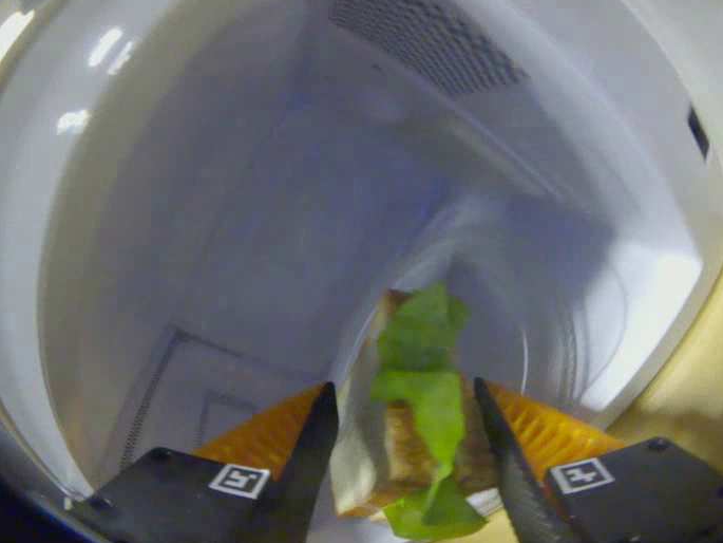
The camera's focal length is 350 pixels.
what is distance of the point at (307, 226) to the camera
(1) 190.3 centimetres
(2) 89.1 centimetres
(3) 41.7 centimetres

3

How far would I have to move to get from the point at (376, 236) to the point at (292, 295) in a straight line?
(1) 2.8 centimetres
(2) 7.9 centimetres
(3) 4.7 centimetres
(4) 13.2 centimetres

4

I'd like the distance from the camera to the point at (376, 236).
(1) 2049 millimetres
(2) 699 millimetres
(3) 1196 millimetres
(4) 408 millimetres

4

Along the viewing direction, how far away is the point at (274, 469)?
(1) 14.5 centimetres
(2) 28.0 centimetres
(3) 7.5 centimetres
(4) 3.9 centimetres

3

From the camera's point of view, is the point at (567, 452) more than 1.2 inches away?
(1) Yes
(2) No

1

